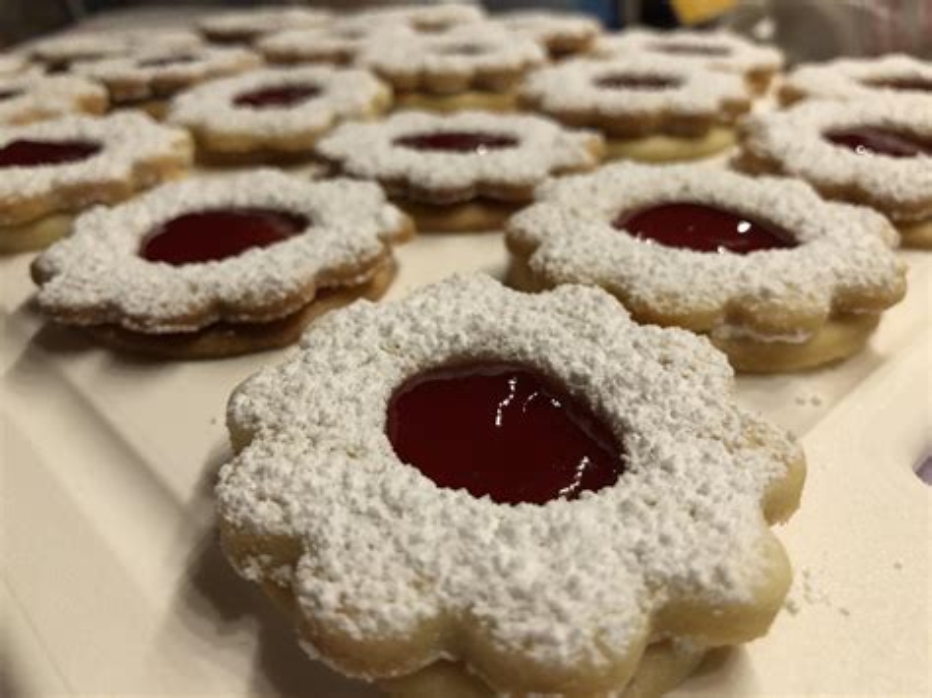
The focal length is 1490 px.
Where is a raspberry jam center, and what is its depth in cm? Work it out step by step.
Location: (502, 435)
Edges: (388, 407), (624, 465)
Size in pixels = sqrt((624 - 388)^2 + (465 - 407)^2) = 243 px
True size ≈ 2.8 cm
Distance from the camera = focal length * true size / size in pixels = 1490 * 2.8 / 243 = 17.2 cm
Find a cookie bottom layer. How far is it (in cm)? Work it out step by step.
Location: (754, 349)
Edges: (510, 282), (856, 352)
Size in pixels = sqrt((856 - 510)^2 + (352 - 282)^2) = 353 px
True size ≈ 4.9 cm
Distance from the camera = focal length * true size / size in pixels = 1490 * 4.9 / 353 = 20.7 cm
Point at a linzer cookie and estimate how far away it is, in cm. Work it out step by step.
Location: (718, 260)
Edges: (518, 217), (899, 295)
Size in pixels = sqrt((899 - 518)^2 + (295 - 217)^2) = 389 px
True size ≈ 5.5 cm
Distance from the camera = focal length * true size / size in pixels = 1490 * 5.5 / 389 = 21.1 cm
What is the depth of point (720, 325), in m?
0.20
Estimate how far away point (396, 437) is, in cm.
17.4
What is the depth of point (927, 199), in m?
0.23
